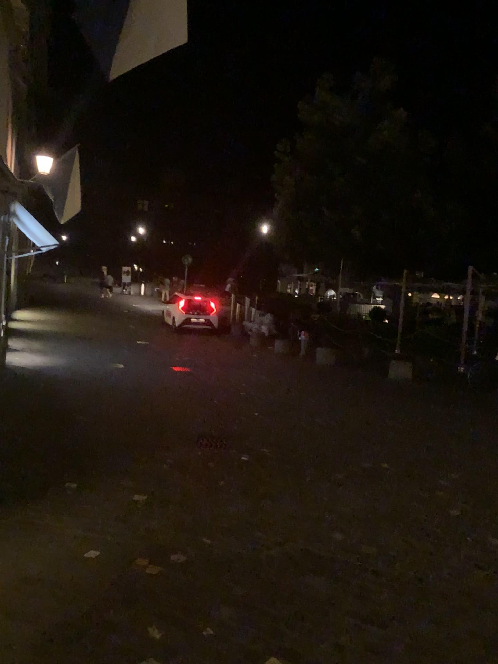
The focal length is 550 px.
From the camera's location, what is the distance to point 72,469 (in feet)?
15.5

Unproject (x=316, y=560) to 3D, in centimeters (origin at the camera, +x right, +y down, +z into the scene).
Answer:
(42, 146, 343)

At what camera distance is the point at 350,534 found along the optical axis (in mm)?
3863

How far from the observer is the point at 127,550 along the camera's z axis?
339 cm

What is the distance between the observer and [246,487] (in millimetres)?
4680

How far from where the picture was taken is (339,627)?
9.00 feet

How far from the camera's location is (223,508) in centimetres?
418

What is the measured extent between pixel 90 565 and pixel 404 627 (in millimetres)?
1735

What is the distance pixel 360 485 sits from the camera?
489cm

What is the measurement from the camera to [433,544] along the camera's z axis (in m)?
3.79

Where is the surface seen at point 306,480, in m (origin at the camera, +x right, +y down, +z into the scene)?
(0.52, 1.39, 4.96)

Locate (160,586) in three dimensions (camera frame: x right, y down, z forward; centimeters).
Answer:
(-47, 141, 299)

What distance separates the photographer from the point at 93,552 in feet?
10.9

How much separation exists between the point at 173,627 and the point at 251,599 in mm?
482
